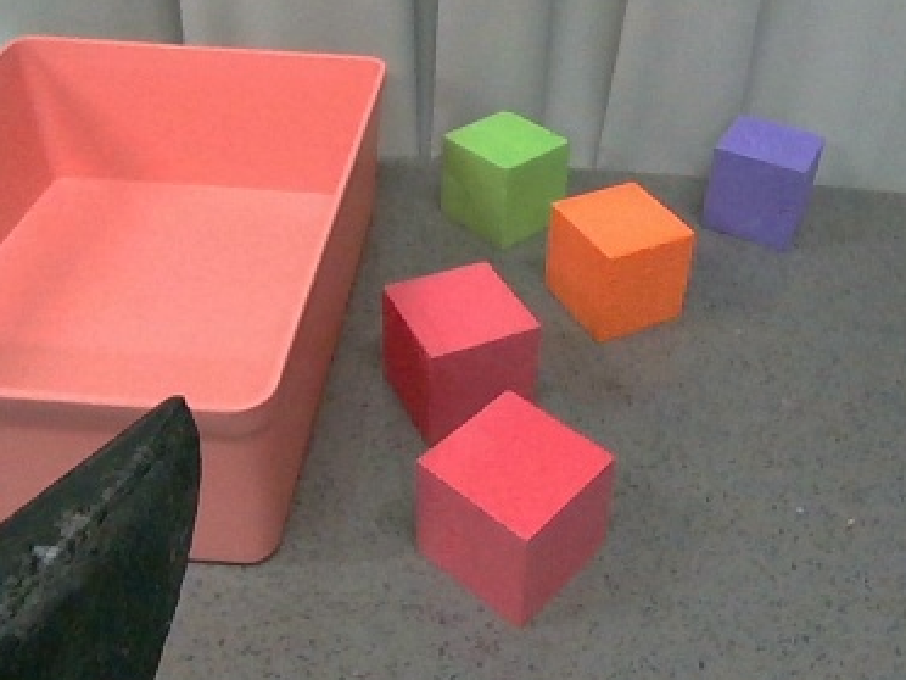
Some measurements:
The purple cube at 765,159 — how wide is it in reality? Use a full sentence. Edge to edge, the purple cube at 765,159 spans 6.4 centimetres.
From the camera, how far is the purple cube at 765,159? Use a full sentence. The depth of the purple cube at 765,159 is 63.0 centimetres.
